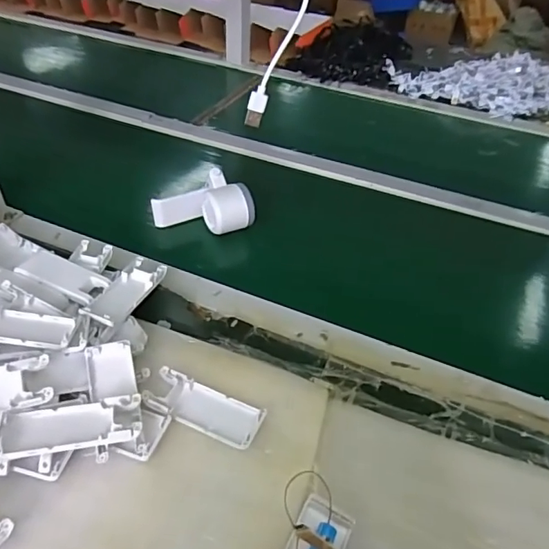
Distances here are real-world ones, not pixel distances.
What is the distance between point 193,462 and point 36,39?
5.893ft

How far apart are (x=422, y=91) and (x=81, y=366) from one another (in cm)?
89.2

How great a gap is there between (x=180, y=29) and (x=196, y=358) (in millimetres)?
1007

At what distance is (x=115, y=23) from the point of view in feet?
4.274

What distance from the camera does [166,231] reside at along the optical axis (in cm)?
66.6

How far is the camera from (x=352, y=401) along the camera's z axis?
1.503ft

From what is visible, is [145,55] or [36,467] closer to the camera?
[36,467]

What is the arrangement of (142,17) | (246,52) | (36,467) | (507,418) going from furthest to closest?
(142,17) → (246,52) → (507,418) → (36,467)

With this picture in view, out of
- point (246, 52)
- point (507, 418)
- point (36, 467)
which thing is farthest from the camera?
point (246, 52)

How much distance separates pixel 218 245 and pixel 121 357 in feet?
0.824

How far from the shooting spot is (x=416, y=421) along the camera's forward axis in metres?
0.448

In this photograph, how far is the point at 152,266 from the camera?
55.0 centimetres

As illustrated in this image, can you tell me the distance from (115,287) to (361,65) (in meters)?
0.837

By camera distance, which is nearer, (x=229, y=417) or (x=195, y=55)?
(x=229, y=417)

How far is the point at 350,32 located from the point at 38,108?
0.750m

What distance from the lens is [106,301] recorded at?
1.633 feet

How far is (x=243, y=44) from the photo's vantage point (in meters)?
1.074

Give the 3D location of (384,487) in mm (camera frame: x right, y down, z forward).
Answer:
(90, 174, 404)

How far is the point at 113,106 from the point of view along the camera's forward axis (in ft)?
2.907

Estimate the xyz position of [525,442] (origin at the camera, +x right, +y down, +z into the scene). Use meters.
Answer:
(0.220, 0.148, 0.434)

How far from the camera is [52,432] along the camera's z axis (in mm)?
383

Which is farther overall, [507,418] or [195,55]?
[195,55]

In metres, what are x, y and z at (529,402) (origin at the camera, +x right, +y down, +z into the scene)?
(0.243, 0.122, 0.469)
